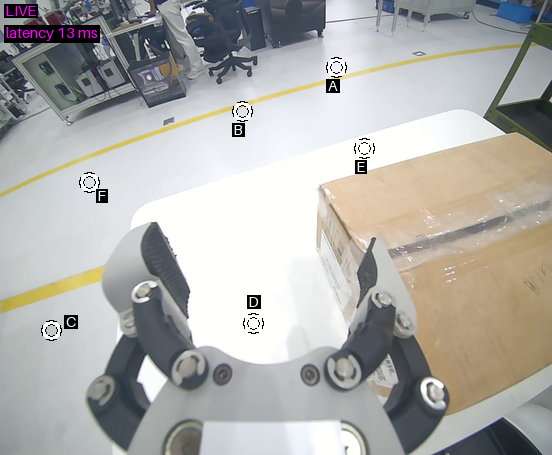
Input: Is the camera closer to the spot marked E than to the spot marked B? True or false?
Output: True.
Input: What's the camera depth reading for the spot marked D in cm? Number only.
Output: 34.1
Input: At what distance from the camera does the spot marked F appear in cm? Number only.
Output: 169.2
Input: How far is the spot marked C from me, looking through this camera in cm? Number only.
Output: 102.2
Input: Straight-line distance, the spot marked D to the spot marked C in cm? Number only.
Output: 139.2
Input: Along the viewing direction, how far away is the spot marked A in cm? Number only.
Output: 222.4
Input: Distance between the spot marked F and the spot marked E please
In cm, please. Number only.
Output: 213.3
